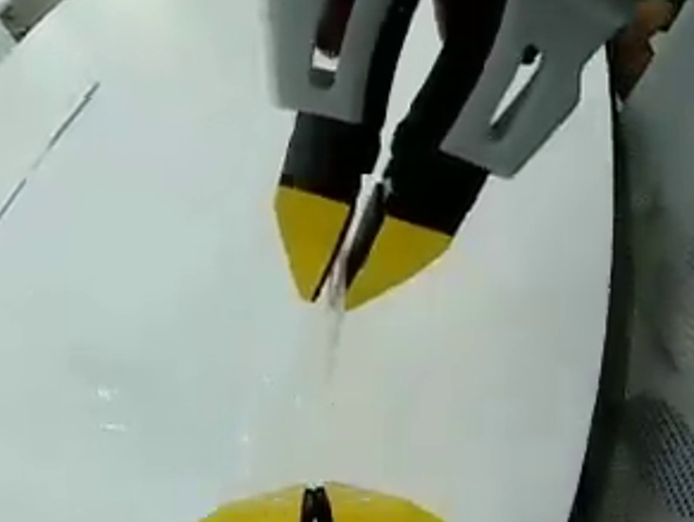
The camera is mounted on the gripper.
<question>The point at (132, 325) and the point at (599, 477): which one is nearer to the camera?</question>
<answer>point at (599, 477)</answer>
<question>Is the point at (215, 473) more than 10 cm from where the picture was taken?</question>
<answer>Yes.</answer>
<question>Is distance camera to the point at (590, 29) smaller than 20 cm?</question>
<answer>Yes.</answer>
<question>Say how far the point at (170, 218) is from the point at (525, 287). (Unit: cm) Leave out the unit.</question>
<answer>26.0</answer>
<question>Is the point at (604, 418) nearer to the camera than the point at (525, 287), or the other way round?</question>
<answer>point at (604, 418)</answer>
